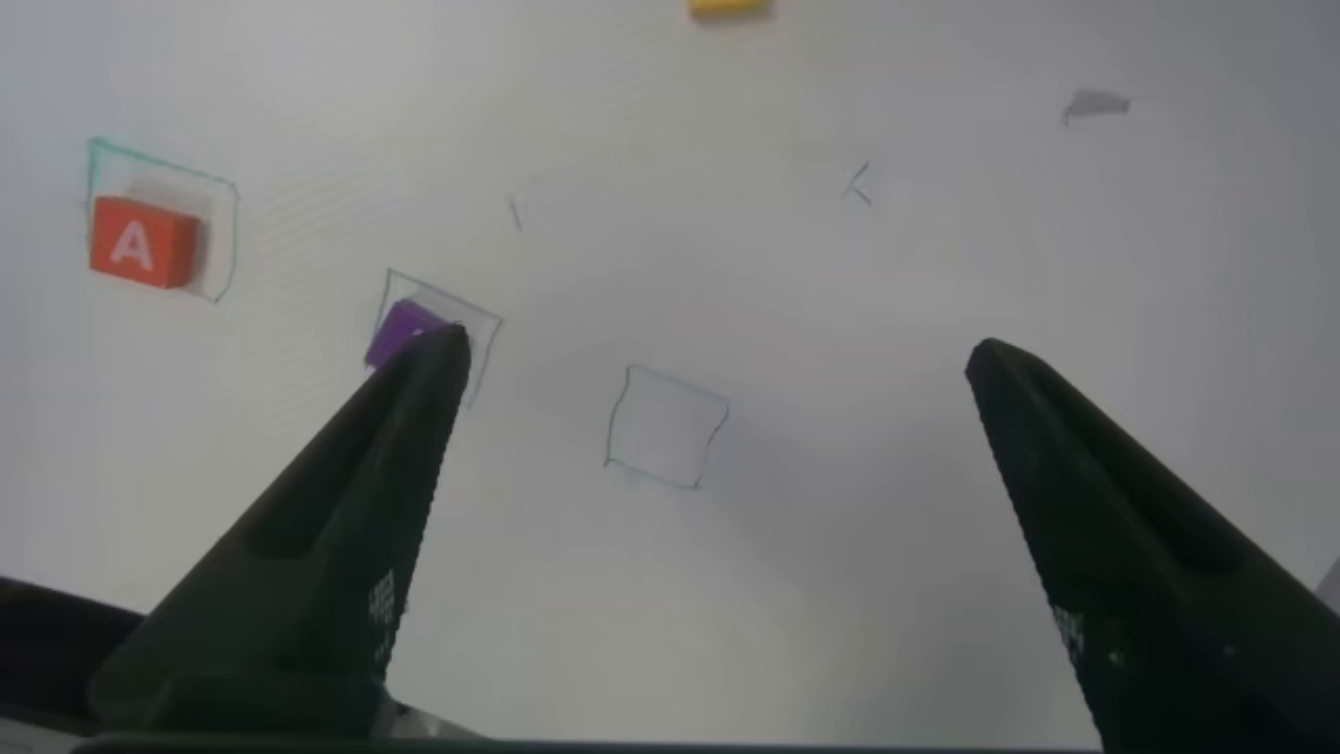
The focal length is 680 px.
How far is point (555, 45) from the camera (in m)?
0.27
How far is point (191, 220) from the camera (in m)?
0.27
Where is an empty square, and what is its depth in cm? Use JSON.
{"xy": [668, 428], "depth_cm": 31.6}
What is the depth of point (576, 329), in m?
0.30
